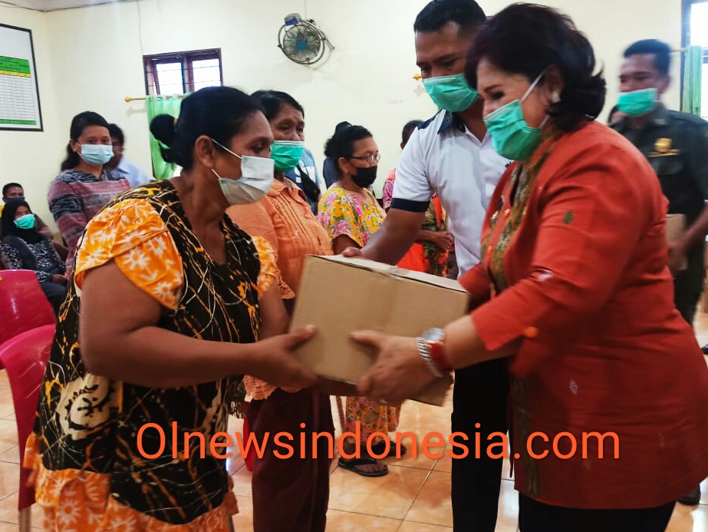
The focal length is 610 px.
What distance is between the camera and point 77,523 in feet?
3.99

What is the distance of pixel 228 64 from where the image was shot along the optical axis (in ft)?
23.1

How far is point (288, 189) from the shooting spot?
2.12m

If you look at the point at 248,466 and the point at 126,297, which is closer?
the point at 126,297

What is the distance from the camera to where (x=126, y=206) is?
1155 millimetres

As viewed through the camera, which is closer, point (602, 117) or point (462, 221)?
point (462, 221)

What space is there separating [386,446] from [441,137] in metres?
1.58

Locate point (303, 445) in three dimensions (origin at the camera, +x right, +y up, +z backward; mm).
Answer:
(-155, -552, -1892)

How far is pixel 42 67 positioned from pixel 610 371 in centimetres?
838

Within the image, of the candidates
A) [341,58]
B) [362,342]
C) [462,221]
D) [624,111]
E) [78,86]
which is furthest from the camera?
[78,86]

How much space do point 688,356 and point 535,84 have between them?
1.90ft

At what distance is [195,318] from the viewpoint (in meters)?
1.19

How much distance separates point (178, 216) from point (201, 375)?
318 mm

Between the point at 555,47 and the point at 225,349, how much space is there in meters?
0.82

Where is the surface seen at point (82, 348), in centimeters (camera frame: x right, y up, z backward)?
(-48, -14, -109)

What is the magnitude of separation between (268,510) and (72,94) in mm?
7321

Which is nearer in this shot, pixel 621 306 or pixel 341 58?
pixel 621 306

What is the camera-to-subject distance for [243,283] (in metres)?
1.37

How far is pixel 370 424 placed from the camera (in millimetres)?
2782

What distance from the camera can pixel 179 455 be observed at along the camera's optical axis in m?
1.22

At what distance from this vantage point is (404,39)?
6.25 meters

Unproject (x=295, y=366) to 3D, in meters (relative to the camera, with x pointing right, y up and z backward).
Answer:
(-0.11, -0.19, -1.17)

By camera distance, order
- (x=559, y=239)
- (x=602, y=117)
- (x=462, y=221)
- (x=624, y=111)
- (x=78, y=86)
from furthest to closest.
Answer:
(x=78, y=86) > (x=602, y=117) > (x=624, y=111) > (x=462, y=221) > (x=559, y=239)
